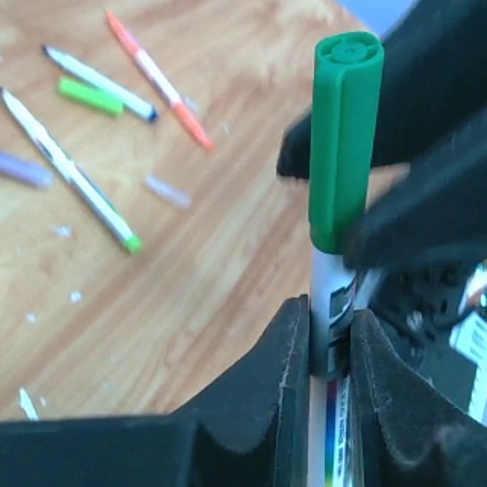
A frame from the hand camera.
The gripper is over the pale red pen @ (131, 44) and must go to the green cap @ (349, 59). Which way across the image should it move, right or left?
right
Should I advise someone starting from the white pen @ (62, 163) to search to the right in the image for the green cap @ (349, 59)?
yes
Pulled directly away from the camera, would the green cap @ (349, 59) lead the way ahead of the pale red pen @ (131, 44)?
no
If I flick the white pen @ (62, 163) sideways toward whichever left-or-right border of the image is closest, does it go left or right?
left
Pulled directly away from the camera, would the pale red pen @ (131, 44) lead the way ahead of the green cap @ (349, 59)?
yes
